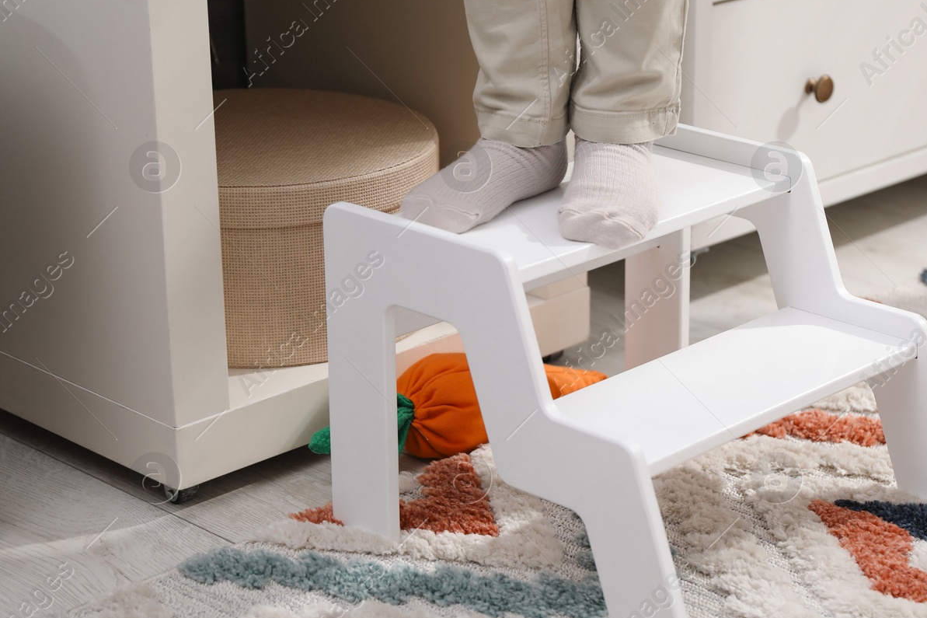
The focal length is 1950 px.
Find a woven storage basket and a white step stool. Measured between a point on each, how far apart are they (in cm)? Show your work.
Woven storage basket: pixel (292, 203), depth ≈ 160.8 cm
White step stool: pixel (656, 380), depth ≈ 146.9 cm
Gap across the image ≈ 33.1 cm
Depth gap = 160.8 - 146.9 = 13.9 cm
Distance = √(gap across the image² + depth gap²) = √(33.1² + 13.9²) = 35.9 cm
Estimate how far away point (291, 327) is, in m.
1.662
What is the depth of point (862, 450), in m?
1.648
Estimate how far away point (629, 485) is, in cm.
132.3
